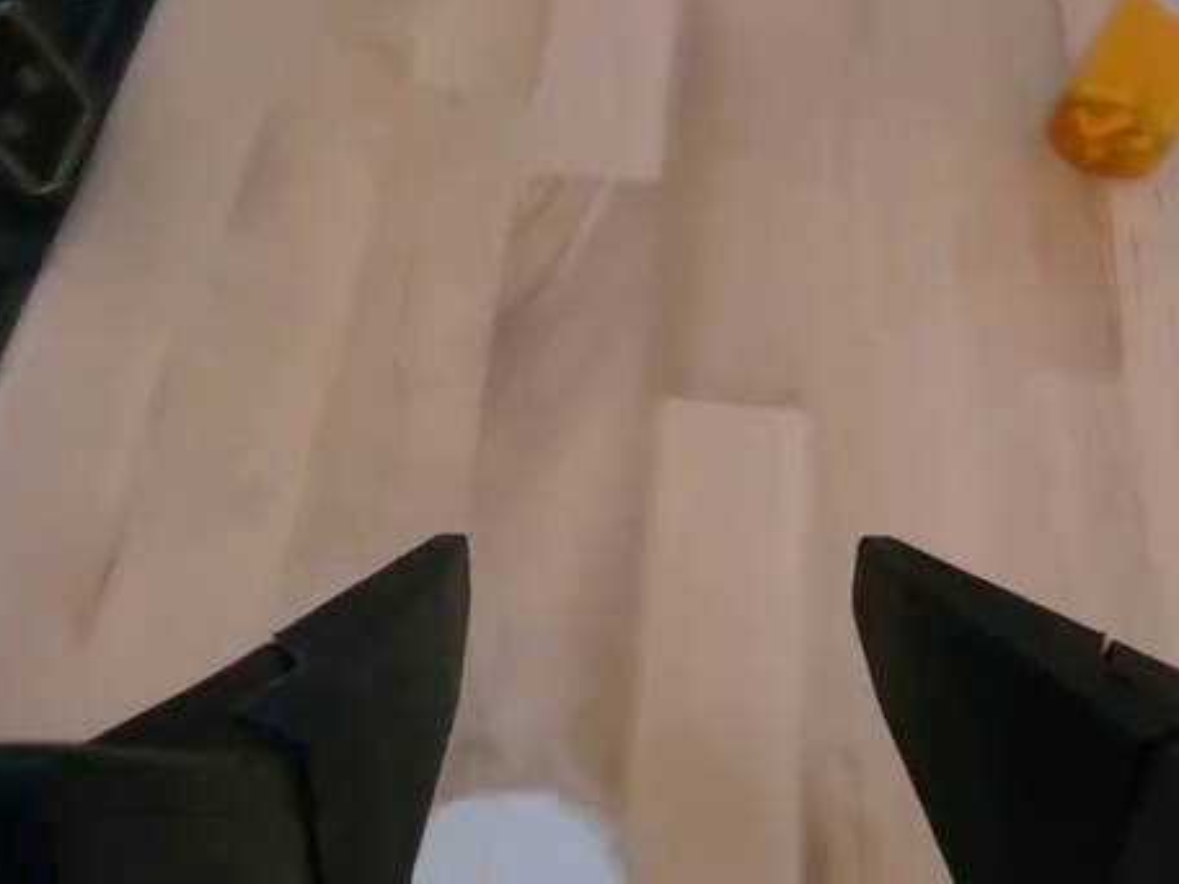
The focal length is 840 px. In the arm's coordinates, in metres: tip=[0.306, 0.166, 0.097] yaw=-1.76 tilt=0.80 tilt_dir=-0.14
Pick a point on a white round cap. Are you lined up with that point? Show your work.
White round cap: at (510, 841)
Spot straight below the gripper: (656, 689)
Error right in the picture ≈ -0.035 m
Error up in the picture ≈ -0.035 m
Picture right, in the arm's axes = (cos(yaw), sin(yaw)) = (cos(-1.76), sin(-1.76)) = (-0.188, -0.982)
Picture up, in the arm's axes = (-sin(yaw), cos(yaw)) = (0.982, -0.188)
Move = error right × picture right + error up × picture up = -0.035 × (-0.188, -0.982) + (-0.035) × (0.982, -0.188) = (-0.028, 0.041) m
Target = tip + move = (0.306, 0.166) + (-0.028, 0.041) = (0.278, 0.207) m
Length of the move = √((-0.028)² + 0.041²) = 0.050 m
Lined up (within 0.02 m)? 0.050 ≥ 0.02, so no
